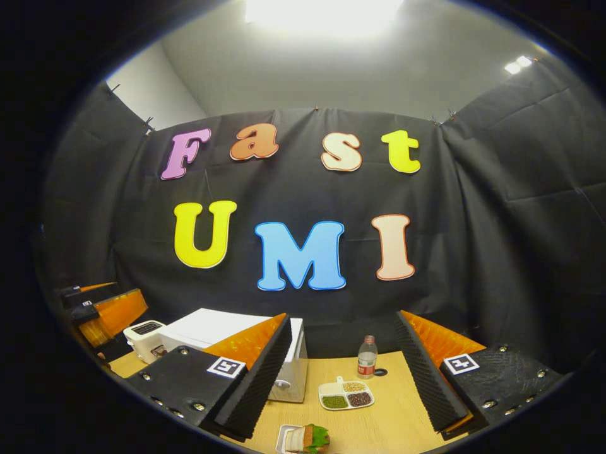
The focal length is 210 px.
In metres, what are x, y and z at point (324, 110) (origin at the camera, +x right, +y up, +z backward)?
(0.080, 0.678, -0.869)

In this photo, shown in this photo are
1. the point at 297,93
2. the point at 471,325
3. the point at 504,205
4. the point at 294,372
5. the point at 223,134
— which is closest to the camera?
the point at 294,372

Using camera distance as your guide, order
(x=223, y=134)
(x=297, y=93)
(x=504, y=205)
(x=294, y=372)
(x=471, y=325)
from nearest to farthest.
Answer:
(x=294, y=372) < (x=504, y=205) < (x=471, y=325) < (x=223, y=134) < (x=297, y=93)

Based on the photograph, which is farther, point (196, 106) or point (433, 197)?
point (196, 106)

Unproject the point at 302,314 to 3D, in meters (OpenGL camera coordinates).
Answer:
(-0.016, -0.388, -0.727)

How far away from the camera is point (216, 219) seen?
74.9 cm

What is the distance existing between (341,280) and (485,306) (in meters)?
0.625

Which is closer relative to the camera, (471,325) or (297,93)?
(471,325)

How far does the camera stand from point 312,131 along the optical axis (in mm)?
841

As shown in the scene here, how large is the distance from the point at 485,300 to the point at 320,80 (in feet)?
7.466

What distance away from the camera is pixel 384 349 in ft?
2.118

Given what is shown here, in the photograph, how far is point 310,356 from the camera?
0.664 metres

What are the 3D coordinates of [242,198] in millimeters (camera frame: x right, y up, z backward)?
(-245, 125, -771)

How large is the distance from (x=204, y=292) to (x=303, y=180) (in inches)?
26.02

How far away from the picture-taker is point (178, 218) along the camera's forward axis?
738 millimetres

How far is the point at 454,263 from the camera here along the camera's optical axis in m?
0.665

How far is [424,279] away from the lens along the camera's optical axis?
70.8cm

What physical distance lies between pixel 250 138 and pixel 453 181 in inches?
38.03

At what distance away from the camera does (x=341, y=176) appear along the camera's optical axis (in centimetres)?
81.1

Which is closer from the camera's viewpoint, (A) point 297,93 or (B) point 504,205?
(B) point 504,205

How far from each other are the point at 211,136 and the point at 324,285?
3.074 ft

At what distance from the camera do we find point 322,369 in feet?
1.849

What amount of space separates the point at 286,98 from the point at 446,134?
5.496 ft
